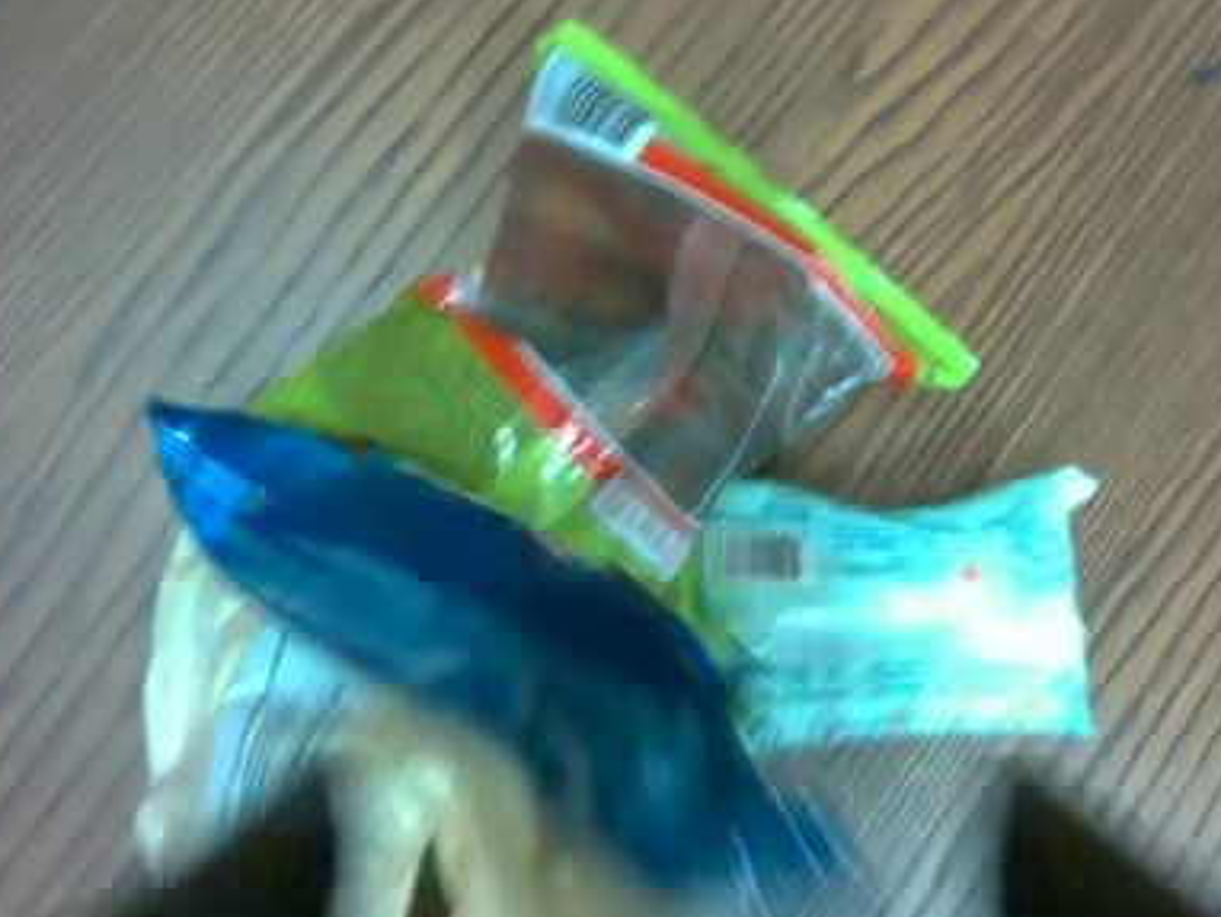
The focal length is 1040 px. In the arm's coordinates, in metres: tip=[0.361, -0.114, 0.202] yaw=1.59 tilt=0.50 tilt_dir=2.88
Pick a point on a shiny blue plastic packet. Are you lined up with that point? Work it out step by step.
Shiny blue plastic packet: pixel (522, 643)
Spot straight below the gripper: (566, 611)
Offset right in the image ≈ -0.010 m
Offset up in the image ≈ -0.008 m
Image right, in the arm's axes = (cos(yaw), sin(yaw)) = (cos(1.59), sin(1.59)) = (-0.019, 1.000)
Image up, in the arm's axes = (-sin(yaw), cos(yaw)) = (-1.000, -0.019)
Move = offset right × image right + offset up × image up = -0.010 × (-0.019, 1.000) + (-0.008) × (-1.000, -0.019) = (0.008, -0.010) m
Target = tip + move = (0.361, -0.114) + (0.008, -0.010) = (0.369, -0.124) m
Length of the move = √(0.008² + (-0.010)²) = 0.013 m
Lined up (within 0.02 m)? 0.013 < 0.02, so yes
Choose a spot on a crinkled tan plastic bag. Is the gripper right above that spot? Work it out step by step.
Crinkled tan plastic bag: pixel (222, 707)
Spot straight below the gripper: (566, 611)
Offset right in the image ≈ -0.085 m
Offset up in the image ≈ -0.025 m
Image right, in the arm's axes = (cos(yaw), sin(yaw)) = (cos(1.59), sin(1.59)) = (-0.019, 1.000)
Image up, in the arm's axes = (-sin(yaw), cos(yaw)) = (-1.000, -0.019)
Move = offset right × image right + offset up × image up = -0.085 × (-0.019, 1.000) + (-0.025) × (-1.000, -0.019) = (0.027, -0.085) m
Target = tip + move = (0.361, -0.114) + (0.027, -0.085) = (0.388, -0.199) m
Length of the move = √(0.027² + (-0.085)²) = 0.089 m
Lined up (within 0.02 m)? 0.089 ≥ 0.02, so no
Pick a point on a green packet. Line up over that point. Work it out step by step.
Green packet: pixel (586, 375)
Spot straight below the gripper: (566, 611)
Offset right in the image ≈ 0.004 m
Offset up in the image ≈ 0.059 m
Image right, in the arm's axes = (cos(yaw), sin(yaw)) = (cos(1.59), sin(1.59)) = (-0.019, 1.000)
Image up, in the arm's axes = (-sin(yaw), cos(yaw)) = (-1.000, -0.019)
Move = offset right × image right + offset up × image up = 0.004 × (-0.019, 1.000) + 0.059 × (-1.000, -0.019) = (-0.059, 0.003) m
Target = tip + move = (0.361, -0.114) + (-0.059, 0.003) = (0.302, -0.111) m
Length of the move = √((-0.059)² + 0.003²) = 0.059 m
Lined up to begin with (within 0.02 m)? 0.059 ≥ 0.02, so no
